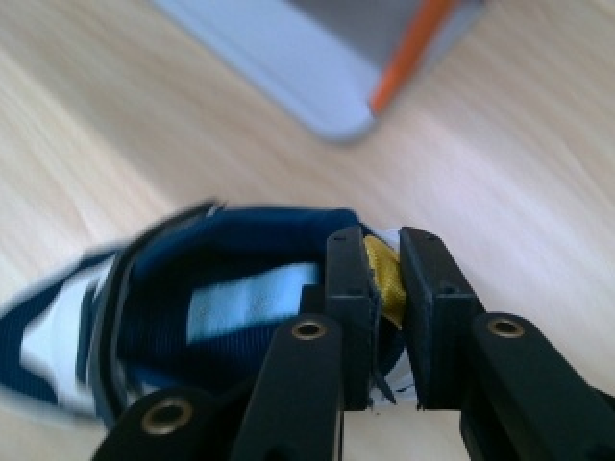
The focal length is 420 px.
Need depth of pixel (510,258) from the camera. 23.0 cm.
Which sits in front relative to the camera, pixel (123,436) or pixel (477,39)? Pixel (123,436).
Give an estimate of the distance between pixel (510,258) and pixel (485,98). 10.3 cm.
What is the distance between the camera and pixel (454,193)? 24.2 cm.
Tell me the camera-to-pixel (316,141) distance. 25.5 cm.
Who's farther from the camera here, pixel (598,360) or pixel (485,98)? Pixel (485,98).
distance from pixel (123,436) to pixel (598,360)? 24.6 cm.
